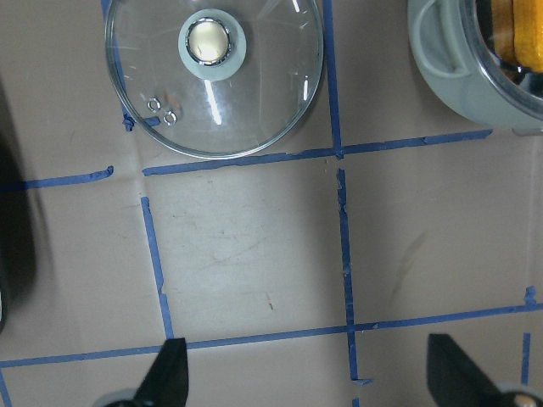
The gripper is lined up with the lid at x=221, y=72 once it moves 7 cm left and 17 cm up.
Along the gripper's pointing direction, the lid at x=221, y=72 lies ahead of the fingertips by 26 cm.
